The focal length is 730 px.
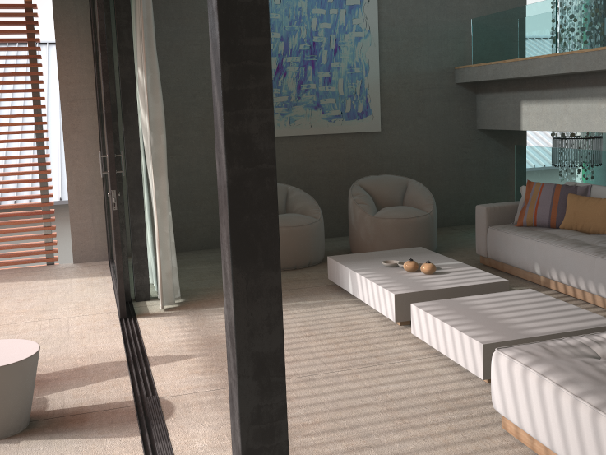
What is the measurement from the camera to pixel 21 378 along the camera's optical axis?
3609mm

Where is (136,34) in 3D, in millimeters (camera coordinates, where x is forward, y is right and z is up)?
(5714, -1314, 1530)

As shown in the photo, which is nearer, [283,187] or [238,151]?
[238,151]

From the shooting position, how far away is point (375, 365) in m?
4.36

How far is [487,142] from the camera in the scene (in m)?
9.07

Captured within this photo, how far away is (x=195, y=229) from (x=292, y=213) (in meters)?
1.43

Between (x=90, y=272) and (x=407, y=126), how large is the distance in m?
4.03

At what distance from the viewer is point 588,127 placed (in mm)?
7002

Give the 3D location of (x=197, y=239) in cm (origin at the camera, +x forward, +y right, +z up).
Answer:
(819, -118, -13)

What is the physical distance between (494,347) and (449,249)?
12.5 feet

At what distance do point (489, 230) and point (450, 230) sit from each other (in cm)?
217

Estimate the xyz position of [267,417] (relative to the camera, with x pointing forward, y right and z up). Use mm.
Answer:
(1806, -87, -466)

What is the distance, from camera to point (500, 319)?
170 inches

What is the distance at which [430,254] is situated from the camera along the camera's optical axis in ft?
20.5

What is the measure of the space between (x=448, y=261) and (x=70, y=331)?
3.00 m

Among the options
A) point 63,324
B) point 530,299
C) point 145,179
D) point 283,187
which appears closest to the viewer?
point 530,299

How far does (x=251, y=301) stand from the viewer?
1.75m

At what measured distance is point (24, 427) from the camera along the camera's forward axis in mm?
3723

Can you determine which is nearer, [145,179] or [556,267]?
[556,267]

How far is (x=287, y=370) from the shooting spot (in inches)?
171

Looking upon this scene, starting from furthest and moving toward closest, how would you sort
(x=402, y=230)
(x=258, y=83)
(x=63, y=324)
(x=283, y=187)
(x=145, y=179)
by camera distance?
(x=283, y=187) > (x=402, y=230) > (x=145, y=179) > (x=63, y=324) > (x=258, y=83)

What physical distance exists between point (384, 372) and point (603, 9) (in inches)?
168

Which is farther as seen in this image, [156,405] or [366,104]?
[366,104]
